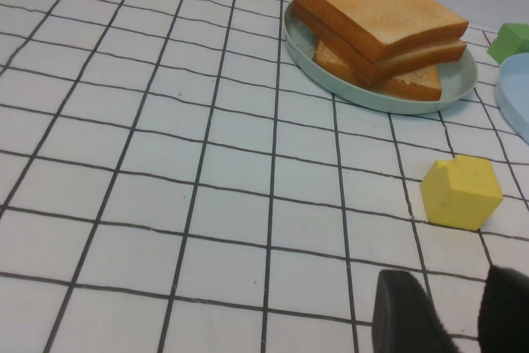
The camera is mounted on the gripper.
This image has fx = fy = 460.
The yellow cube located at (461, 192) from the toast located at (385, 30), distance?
The 3D distance between the yellow cube and the toast comes to 15.0 cm.
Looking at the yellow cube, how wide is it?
To fit around the yellow cube, the fingers should spread 5.4 cm.
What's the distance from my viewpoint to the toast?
The distance between the lens and the toast is 35.9 cm.
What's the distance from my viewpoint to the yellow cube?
The yellow cube is at a depth of 28.1 cm.
